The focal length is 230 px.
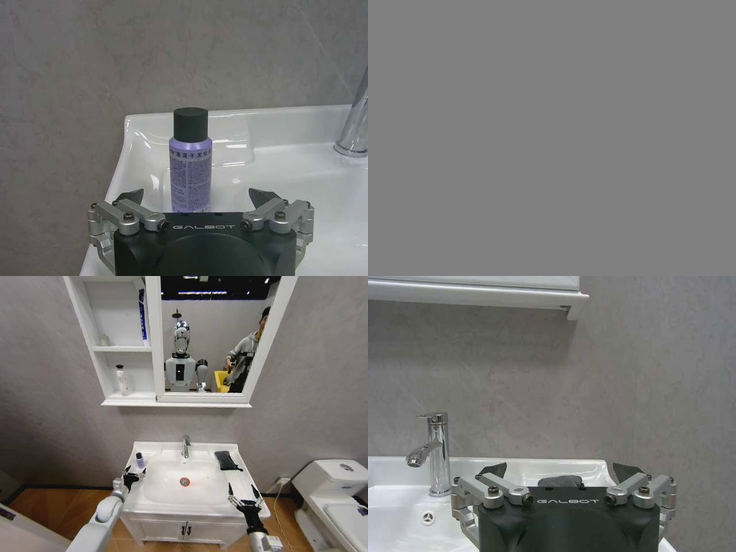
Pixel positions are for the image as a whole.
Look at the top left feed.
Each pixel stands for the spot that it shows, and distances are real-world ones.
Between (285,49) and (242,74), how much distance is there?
0.083 m

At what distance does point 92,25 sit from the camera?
334mm

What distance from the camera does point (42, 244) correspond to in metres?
0.490

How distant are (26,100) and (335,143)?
0.542m

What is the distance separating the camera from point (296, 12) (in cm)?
36.0

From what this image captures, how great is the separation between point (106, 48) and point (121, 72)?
41 millimetres

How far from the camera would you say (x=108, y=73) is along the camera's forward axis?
36.4cm

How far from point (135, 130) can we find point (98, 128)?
80mm

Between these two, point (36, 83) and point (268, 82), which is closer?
point (36, 83)

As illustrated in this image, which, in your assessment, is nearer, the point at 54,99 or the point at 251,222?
the point at 251,222

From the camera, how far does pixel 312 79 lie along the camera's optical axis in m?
0.409

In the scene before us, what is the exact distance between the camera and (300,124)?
41.2 centimetres

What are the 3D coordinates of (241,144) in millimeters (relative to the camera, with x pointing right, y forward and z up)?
(96, 388, -6)

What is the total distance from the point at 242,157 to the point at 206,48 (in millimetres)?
187

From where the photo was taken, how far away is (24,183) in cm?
42.6

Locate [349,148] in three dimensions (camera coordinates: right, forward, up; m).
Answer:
(0.285, 0.388, -0.013)

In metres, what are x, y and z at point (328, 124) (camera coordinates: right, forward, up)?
(0.267, 0.419, 0.032)

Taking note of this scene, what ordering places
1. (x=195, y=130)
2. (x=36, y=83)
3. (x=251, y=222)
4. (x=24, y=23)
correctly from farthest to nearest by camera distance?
(x=36, y=83)
(x=24, y=23)
(x=195, y=130)
(x=251, y=222)

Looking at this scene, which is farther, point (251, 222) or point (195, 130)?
point (195, 130)

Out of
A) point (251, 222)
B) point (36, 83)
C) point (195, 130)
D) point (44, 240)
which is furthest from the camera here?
point (44, 240)

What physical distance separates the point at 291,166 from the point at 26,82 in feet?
1.452

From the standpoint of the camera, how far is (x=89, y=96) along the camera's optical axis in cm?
37.6

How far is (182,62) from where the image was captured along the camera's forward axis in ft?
1.215
